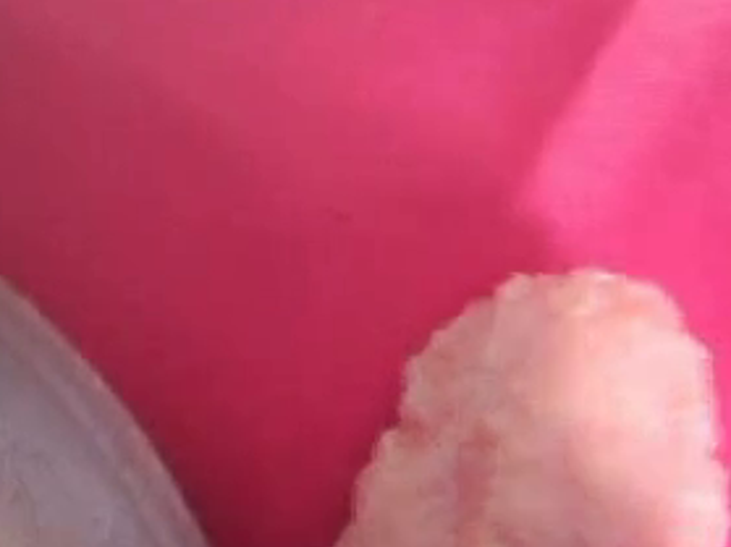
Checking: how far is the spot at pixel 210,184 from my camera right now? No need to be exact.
It's 15 cm away.

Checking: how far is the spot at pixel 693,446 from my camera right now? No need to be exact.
It's 12 cm away.

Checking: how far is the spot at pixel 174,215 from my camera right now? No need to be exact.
It's 15 cm away.

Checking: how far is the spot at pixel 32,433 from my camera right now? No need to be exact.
It's 15 cm away.

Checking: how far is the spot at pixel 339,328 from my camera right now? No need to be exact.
It's 14 cm away.

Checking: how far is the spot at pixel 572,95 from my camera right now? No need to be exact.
It's 14 cm away.

